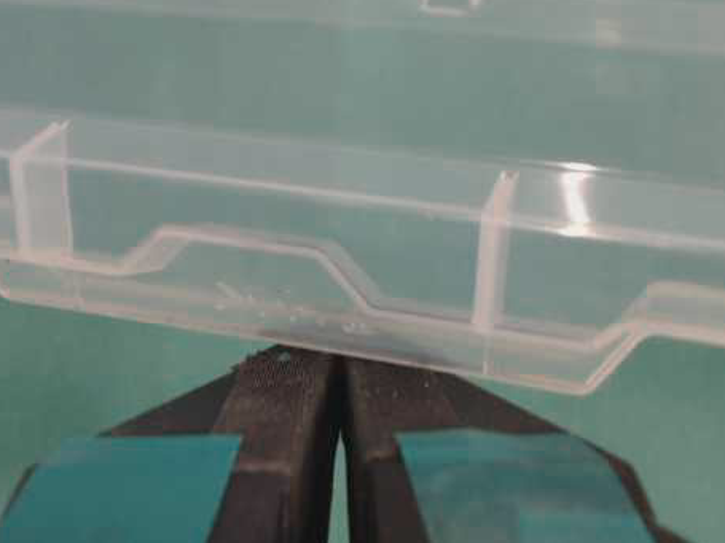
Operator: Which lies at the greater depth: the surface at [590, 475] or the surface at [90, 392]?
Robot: Between the surface at [590, 475] and the surface at [90, 392], the one lying at greater depth is the surface at [90, 392].
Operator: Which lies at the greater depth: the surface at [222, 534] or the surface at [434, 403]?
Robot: Between the surface at [222, 534] and the surface at [434, 403], the one lying at greater depth is the surface at [434, 403].
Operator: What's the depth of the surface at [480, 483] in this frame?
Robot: In camera coordinates, the surface at [480, 483] has a depth of 8.1 cm.
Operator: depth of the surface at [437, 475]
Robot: From where the picture was taken, the surface at [437, 475] is about 8.3 cm away.
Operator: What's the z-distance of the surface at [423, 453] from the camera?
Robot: In camera coordinates, the surface at [423, 453] has a depth of 8.7 cm.
